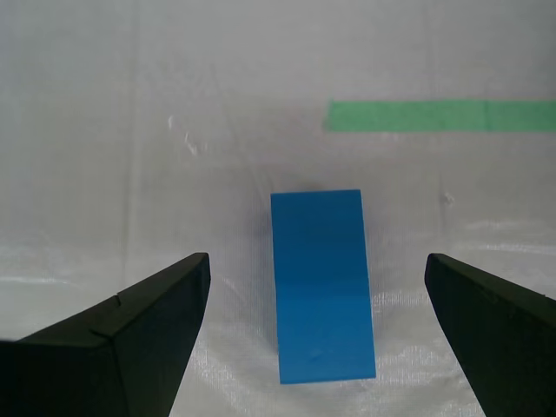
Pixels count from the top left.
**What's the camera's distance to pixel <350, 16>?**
0.201 m

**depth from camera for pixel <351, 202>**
0.148 m

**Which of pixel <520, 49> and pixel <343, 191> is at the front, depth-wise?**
pixel <343, 191>

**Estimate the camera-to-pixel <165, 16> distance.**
0.199 m

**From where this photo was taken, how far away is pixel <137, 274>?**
0.178 m

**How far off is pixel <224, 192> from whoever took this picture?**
0.185 m

